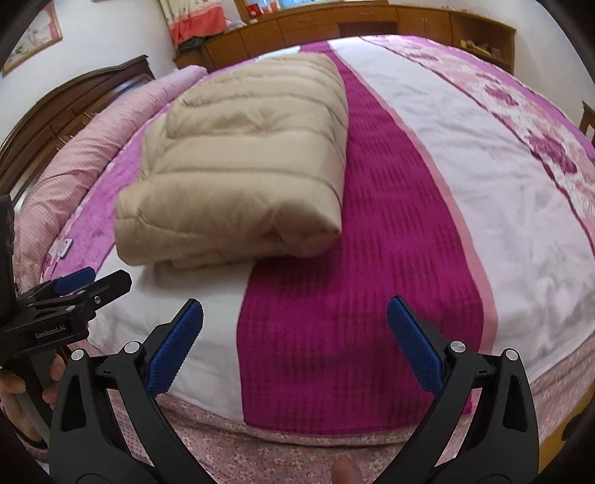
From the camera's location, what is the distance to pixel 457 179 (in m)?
0.188

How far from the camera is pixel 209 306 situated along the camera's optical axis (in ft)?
0.574

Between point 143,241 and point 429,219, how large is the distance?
0.815ft

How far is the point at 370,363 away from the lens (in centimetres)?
12.8

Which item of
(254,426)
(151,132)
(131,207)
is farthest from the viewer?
(151,132)

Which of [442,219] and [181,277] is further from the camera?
[181,277]

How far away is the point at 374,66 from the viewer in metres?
0.451

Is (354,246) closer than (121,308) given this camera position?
Yes

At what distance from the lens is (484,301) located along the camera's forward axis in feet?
0.365

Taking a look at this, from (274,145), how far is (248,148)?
1.8cm

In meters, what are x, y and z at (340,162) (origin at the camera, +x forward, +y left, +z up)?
(0.170, -0.036, 0.060)

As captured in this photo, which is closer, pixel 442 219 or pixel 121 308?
pixel 442 219

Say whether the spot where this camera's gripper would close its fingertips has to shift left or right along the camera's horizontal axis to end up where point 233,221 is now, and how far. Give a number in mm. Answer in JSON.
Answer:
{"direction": "left", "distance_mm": 38}

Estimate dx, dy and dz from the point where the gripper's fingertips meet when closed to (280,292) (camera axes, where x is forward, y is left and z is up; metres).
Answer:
(0.039, 0.012, -0.005)

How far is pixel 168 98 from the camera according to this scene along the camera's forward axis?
3.128ft

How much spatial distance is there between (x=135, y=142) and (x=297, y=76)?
837mm

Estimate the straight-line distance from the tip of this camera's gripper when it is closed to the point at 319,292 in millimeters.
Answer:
37

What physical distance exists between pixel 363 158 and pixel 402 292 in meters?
0.167

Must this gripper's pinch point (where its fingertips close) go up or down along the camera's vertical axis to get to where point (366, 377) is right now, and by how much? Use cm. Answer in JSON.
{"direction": "down", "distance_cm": 5.7}

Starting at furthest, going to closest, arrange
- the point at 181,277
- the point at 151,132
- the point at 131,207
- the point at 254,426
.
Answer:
1. the point at 151,132
2. the point at 181,277
3. the point at 131,207
4. the point at 254,426

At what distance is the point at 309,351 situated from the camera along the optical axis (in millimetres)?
140

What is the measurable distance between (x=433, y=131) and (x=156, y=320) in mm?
403

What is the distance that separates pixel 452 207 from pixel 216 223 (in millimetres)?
201

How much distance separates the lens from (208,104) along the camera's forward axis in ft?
0.634

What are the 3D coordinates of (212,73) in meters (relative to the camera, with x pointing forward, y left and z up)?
(1.258, 0.601, 1.204)

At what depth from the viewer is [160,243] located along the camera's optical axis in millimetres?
157

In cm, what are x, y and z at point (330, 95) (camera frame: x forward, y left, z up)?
(18.9, -3.5, 13.9)
